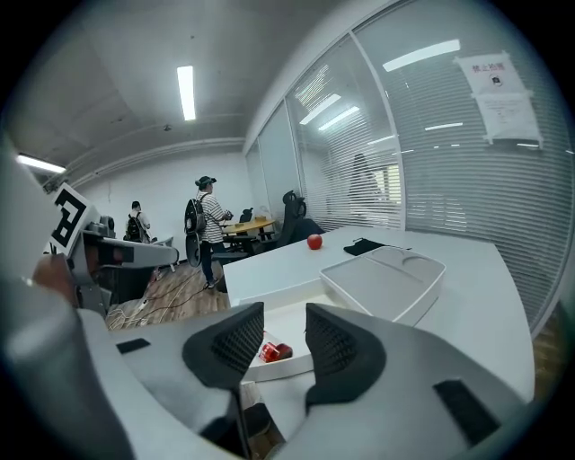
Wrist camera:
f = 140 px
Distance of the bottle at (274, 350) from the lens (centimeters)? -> 16.4 centimeters
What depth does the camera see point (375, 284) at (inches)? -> 9.1 inches
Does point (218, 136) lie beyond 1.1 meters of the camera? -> yes
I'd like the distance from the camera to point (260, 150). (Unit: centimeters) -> 214.1 centimeters
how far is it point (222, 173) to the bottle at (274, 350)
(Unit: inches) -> 131.8 inches
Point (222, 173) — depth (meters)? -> 2.771 meters
